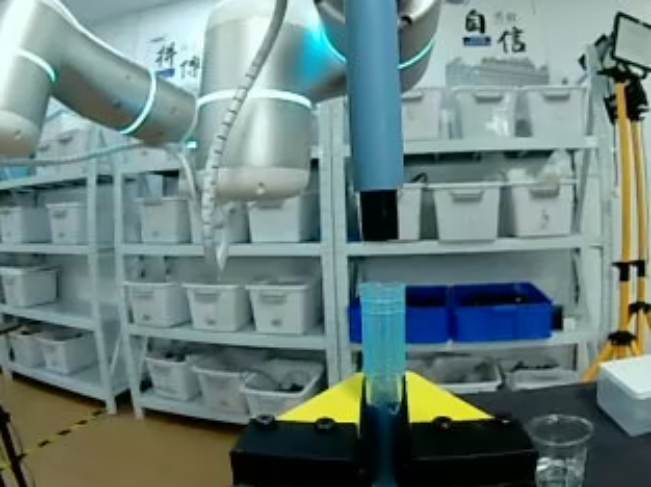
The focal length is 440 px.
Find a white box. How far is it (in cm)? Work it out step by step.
Pixel: (288, 302)
Edge pixels: (283, 277), (283, 334)
Span in pixels = 334 − 277 = 57 px
Physical span ≈ 26.1 cm
Distance = focal length × physical span ÷ span in pixels = 440 × 26.1 ÷ 57 = 201.5 cm
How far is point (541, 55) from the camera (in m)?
2.286
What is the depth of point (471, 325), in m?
1.725
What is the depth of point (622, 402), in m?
0.486
